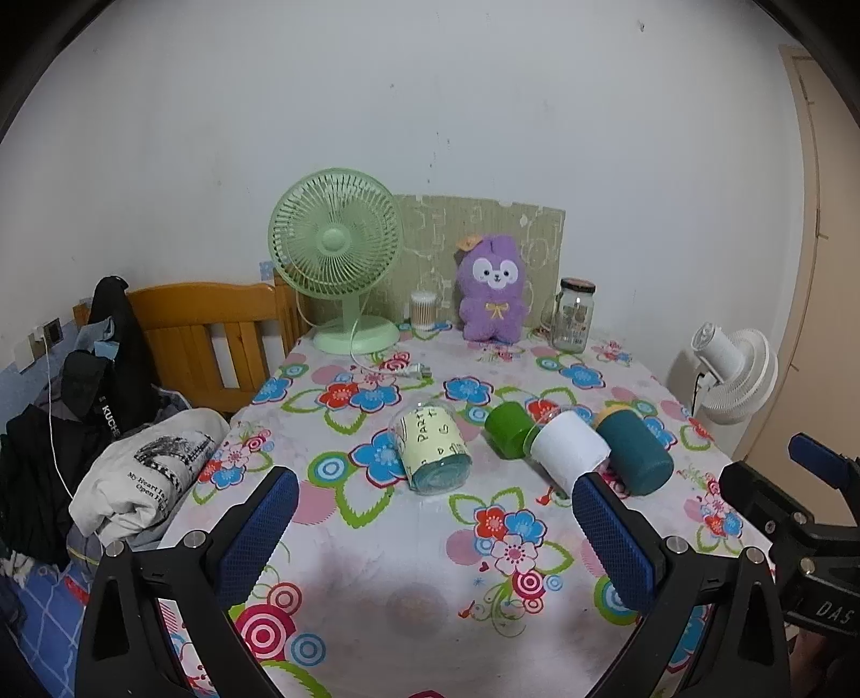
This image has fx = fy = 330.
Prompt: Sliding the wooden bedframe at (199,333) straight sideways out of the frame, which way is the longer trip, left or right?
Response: Right.

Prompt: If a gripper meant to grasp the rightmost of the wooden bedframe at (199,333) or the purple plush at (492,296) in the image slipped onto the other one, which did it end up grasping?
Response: The wooden bedframe.

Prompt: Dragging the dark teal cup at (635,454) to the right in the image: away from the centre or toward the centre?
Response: Away from the centre.

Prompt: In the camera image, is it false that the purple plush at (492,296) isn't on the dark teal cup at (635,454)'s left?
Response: Yes.

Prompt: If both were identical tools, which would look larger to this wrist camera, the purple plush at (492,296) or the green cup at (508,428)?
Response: The green cup.

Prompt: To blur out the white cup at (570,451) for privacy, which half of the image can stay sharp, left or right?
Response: Left.

